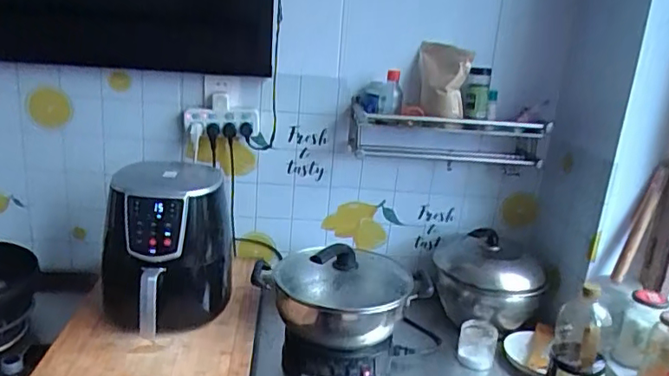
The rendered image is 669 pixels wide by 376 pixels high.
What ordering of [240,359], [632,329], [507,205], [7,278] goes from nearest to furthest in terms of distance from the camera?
[240,359] < [632,329] < [7,278] < [507,205]

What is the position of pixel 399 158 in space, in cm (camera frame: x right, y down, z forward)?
(17.7, -7.9, 149.6)

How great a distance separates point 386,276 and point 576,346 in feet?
1.43

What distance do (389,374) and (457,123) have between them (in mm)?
634

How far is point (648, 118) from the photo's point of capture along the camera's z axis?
118.5 cm

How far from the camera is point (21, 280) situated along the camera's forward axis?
1.38 meters

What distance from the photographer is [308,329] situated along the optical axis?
1.18 m

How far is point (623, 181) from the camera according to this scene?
4.107 ft

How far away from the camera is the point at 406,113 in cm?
140.3

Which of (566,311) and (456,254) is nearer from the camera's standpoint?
(566,311)

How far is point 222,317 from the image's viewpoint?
123.2 cm

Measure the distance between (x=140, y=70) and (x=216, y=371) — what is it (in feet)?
2.71

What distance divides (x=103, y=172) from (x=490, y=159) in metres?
1.03

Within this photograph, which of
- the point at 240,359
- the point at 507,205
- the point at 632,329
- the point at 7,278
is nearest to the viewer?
the point at 240,359

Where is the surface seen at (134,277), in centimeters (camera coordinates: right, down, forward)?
(-41.3, 18.5, 114.4)

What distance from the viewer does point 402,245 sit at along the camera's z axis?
1.58 m

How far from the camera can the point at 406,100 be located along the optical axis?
1510 millimetres

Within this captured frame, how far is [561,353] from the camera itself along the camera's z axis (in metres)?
1.20

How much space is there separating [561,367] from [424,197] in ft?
1.91

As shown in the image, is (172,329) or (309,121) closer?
(172,329)

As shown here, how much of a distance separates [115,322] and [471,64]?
101.0 cm

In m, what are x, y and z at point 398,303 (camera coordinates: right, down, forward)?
(0.133, 0.241, 1.154)

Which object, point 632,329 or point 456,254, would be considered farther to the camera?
point 456,254
